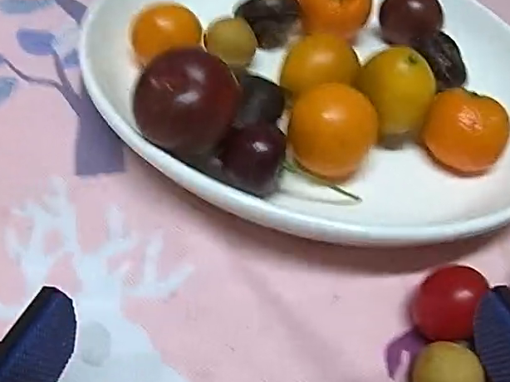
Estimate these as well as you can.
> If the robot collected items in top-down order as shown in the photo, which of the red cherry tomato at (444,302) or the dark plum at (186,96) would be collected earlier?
the dark plum
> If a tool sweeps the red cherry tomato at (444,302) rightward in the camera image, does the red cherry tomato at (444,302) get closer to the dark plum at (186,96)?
no
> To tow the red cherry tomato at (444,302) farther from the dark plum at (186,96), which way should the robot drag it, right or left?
right
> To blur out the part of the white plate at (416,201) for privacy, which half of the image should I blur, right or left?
right
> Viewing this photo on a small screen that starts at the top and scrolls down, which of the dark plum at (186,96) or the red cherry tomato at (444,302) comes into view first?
the dark plum
